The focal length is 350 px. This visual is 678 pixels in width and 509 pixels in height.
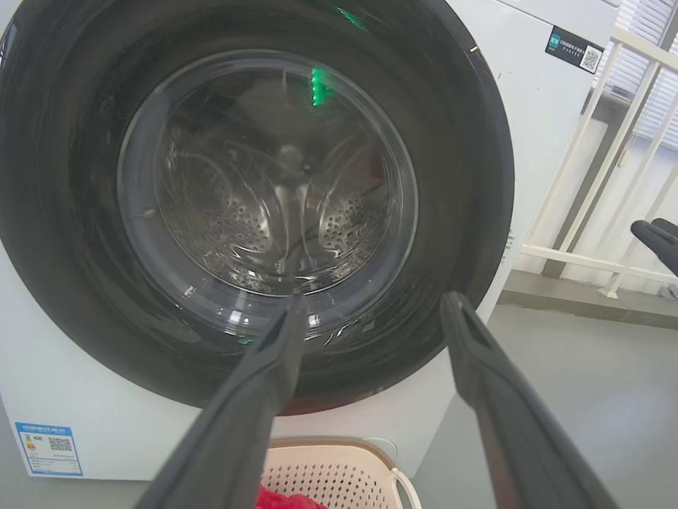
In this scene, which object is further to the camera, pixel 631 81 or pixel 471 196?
pixel 631 81

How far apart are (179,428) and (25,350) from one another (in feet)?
0.661

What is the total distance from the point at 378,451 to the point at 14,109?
0.570 meters

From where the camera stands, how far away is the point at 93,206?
36.7 cm

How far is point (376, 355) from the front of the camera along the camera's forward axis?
1.434 ft

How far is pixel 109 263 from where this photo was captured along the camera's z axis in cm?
39.2

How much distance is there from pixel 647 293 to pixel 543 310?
0.671m

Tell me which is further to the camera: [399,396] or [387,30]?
[399,396]

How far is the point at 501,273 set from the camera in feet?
1.374

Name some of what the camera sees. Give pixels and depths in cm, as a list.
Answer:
- door (63, 247): 35.4 cm
- white railing (662, 176): 133.7 cm

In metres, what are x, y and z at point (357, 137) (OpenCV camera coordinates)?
(0.022, -0.130, 0.388)

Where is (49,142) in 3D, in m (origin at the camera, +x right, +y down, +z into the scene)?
(-0.248, -0.096, 0.313)

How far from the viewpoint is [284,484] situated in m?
0.507

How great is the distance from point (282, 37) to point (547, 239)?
4.896ft

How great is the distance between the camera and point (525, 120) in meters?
0.347

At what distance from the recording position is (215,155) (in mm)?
403

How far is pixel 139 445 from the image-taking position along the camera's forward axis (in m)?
0.484

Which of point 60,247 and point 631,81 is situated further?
point 631,81
